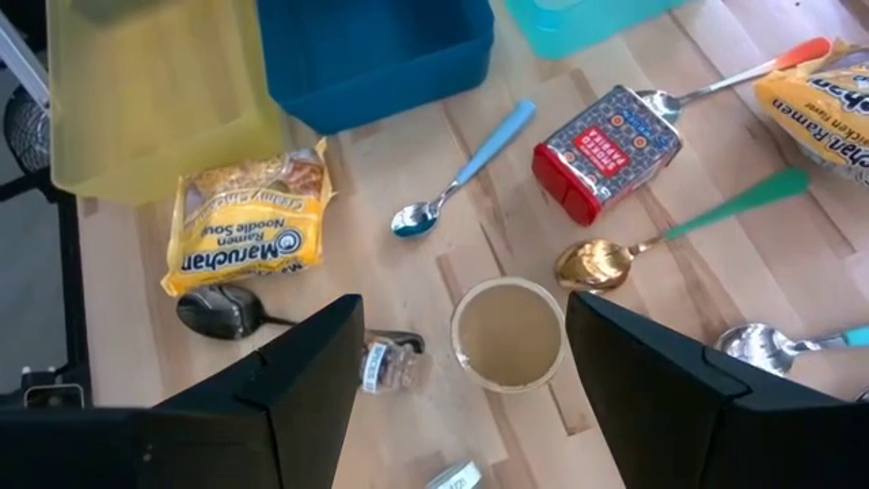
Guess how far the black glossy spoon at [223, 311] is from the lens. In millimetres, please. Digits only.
347
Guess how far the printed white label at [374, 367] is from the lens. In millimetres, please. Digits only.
302
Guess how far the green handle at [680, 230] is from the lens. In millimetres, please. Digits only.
327
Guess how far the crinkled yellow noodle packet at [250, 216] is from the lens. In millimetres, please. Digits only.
345
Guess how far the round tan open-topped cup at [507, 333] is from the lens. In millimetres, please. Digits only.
226
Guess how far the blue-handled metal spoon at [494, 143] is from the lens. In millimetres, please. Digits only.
362
